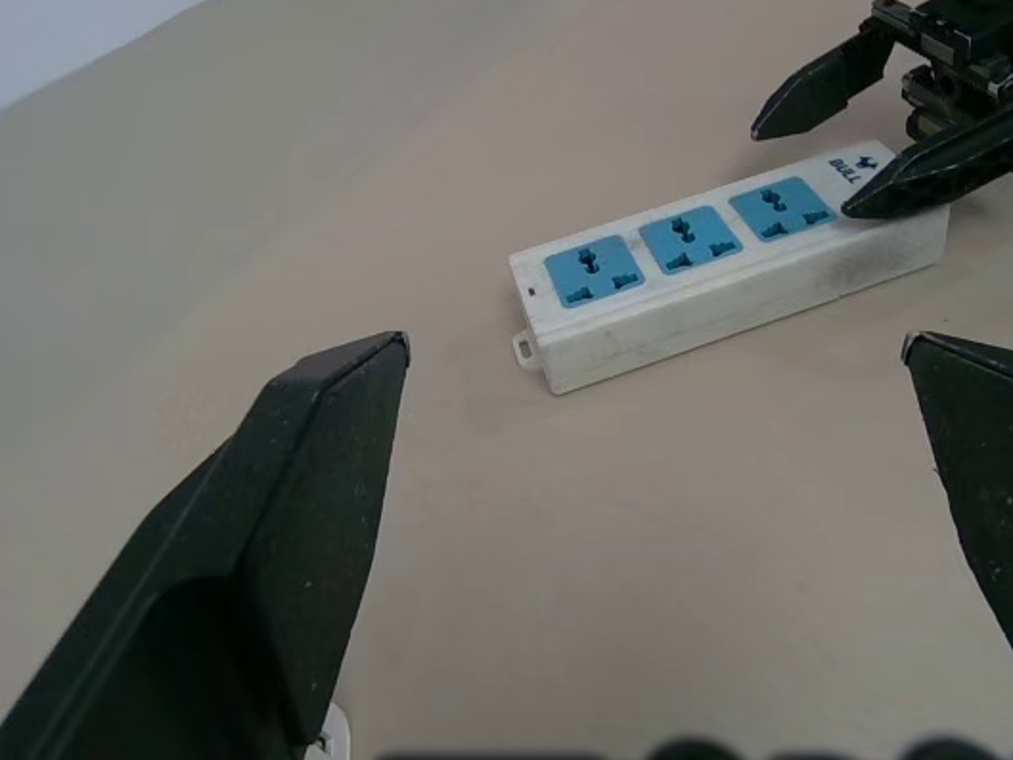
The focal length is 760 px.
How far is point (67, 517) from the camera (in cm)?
27.0
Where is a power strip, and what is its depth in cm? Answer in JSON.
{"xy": [630, 291], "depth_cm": 27.3}
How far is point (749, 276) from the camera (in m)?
0.275
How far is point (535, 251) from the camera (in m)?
0.298
